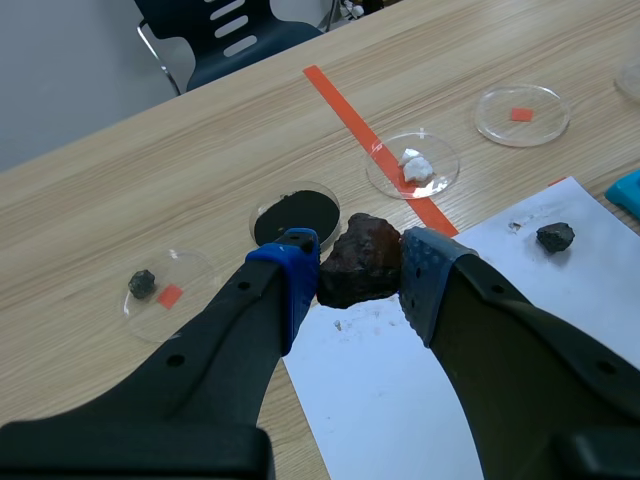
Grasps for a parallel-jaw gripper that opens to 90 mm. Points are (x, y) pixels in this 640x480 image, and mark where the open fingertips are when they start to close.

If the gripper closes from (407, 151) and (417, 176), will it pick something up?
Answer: No

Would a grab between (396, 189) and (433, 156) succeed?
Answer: Yes

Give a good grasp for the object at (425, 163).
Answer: [[381, 180], [449, 161]]

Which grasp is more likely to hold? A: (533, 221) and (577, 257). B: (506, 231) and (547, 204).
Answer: A

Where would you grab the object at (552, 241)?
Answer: [[522, 227], [583, 252]]

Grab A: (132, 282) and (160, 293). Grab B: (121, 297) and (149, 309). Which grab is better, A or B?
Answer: A

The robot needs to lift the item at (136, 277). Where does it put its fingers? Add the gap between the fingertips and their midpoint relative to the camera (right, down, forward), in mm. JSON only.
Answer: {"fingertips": [[122, 318], [170, 260]], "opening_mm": 68, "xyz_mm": [-165, 39, 366]}

